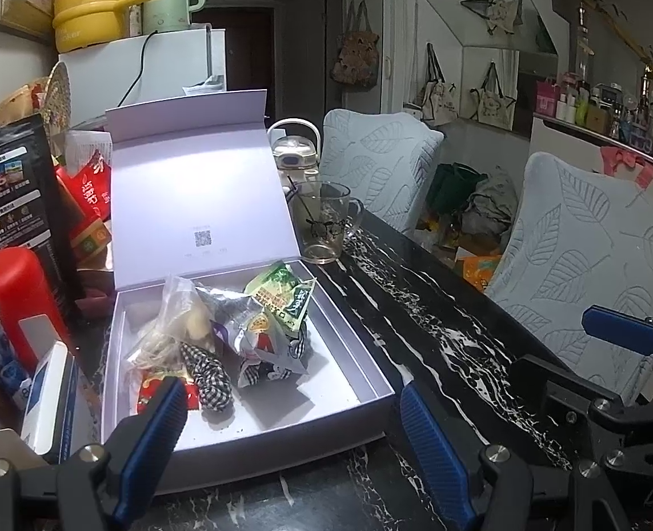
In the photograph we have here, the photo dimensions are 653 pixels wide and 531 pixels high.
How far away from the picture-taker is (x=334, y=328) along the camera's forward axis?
347 millimetres

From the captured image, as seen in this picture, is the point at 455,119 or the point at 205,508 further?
the point at 455,119

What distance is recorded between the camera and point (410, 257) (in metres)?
0.575

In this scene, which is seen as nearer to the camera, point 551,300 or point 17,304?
point 17,304

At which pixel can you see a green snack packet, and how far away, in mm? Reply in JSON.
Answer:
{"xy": [284, 294], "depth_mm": 341}

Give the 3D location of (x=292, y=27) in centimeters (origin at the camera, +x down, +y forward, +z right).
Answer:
(-254.1, 309.5, -28.5)

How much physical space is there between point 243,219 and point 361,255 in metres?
0.223

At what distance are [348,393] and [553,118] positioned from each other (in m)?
1.781

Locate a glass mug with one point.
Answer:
[321,228]

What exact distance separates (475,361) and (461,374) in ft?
0.098

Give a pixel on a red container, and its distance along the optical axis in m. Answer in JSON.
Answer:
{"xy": [7, 291], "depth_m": 0.192}

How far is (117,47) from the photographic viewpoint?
729 mm

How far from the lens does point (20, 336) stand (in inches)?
7.91

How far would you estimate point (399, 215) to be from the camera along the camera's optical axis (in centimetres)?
70.7

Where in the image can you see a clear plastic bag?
[173,326]

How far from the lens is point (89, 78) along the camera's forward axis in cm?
73.2

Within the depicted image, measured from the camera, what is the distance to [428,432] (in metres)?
0.089

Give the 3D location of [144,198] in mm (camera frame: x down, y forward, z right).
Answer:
(-88, 393, -226)

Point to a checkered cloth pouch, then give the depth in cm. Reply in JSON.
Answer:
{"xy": [210, 377], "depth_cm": 28.4}

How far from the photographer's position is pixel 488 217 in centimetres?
193.9

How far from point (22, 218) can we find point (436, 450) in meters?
0.417

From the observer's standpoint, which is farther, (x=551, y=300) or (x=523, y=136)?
(x=523, y=136)

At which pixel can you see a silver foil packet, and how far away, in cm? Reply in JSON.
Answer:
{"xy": [247, 331], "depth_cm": 28.4}
